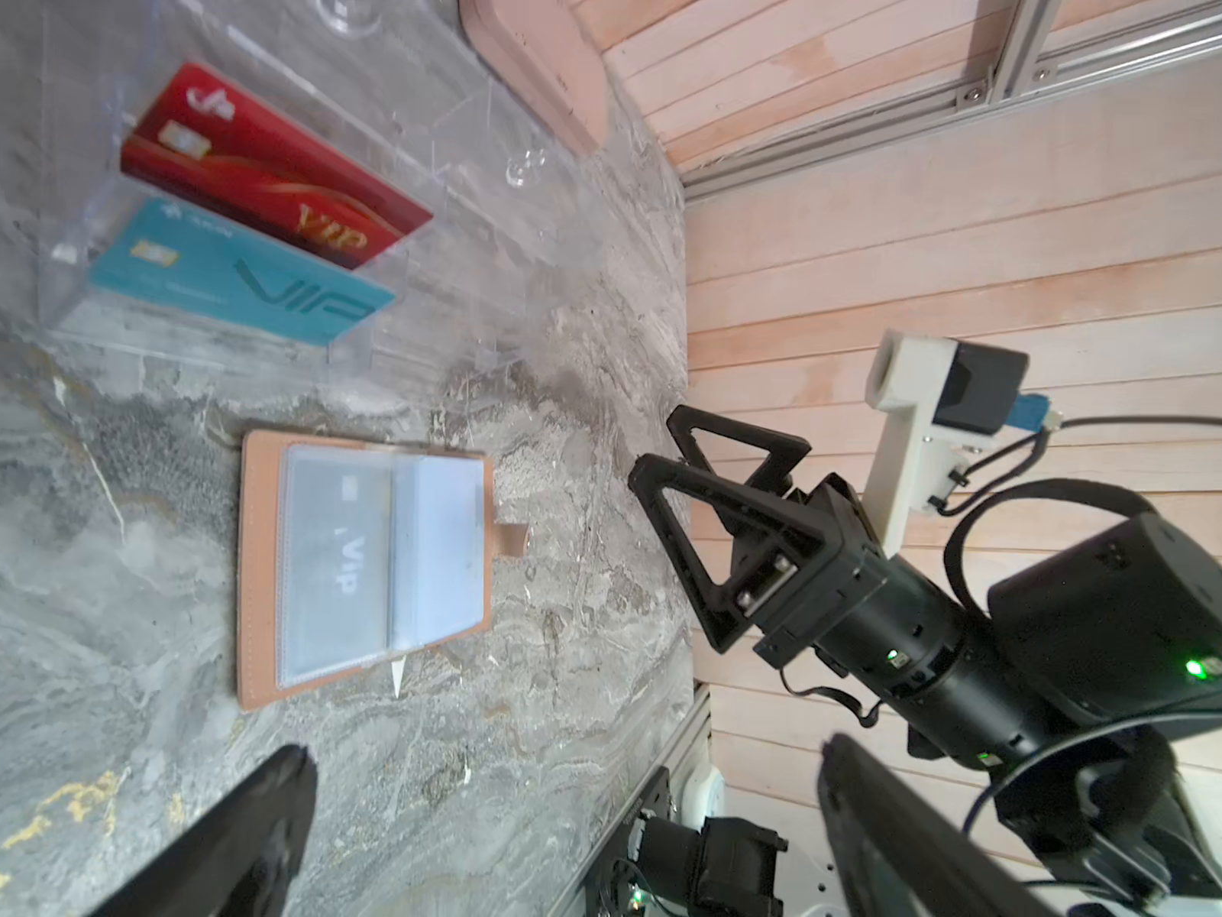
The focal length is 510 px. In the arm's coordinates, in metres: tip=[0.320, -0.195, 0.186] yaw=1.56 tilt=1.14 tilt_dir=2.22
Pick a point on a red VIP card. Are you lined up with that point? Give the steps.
Red VIP card: at (214, 147)
Spot straight below the gripper: (150, 657)
Offset right in the image ≈ -0.021 m (measured in the arm's xy plane; from this camera angle, the point appears right of the landing spot)
Offset up in the image ≈ 0.144 m
Image right, in the arm's axes = (cos(yaw), sin(yaw)) = (cos(1.56), sin(1.56)) = (0.011, 1.000)
Image up, in the arm's axes = (-sin(yaw), cos(yaw)) = (-1.000, 0.011)
Move = offset right × image right + offset up × image up = -0.021 × (0.011, 1.000) + 0.144 × (-1.000, 0.011) = (-0.144, -0.019) m
Goal = tip + move = (0.320, -0.195) + (-0.144, -0.019) = (0.176, -0.214) m
Length of the move = √((-0.144)² + (-0.019)²) = 0.145 m
Lined up (within 0.02 m)? 0.145 ≥ 0.02, so no
